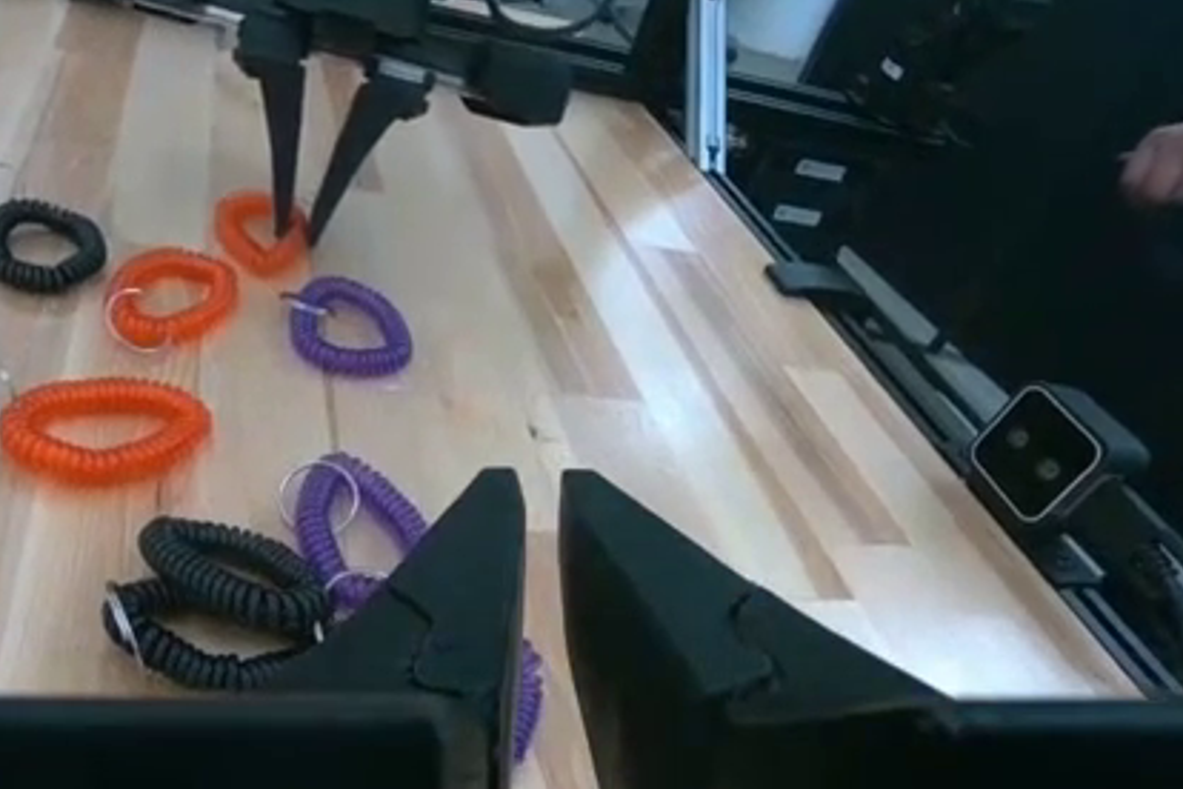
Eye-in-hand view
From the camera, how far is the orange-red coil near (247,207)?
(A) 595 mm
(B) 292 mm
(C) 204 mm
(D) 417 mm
(D)
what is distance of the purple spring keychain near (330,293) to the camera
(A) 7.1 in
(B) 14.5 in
(B)
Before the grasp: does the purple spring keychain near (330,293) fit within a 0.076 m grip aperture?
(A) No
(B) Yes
(B)
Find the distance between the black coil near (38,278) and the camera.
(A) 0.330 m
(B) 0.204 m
(A)
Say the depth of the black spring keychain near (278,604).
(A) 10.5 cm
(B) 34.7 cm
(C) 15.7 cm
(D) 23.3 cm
(D)
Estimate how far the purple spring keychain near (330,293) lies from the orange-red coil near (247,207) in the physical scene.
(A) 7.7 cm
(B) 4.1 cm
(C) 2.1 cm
(A)
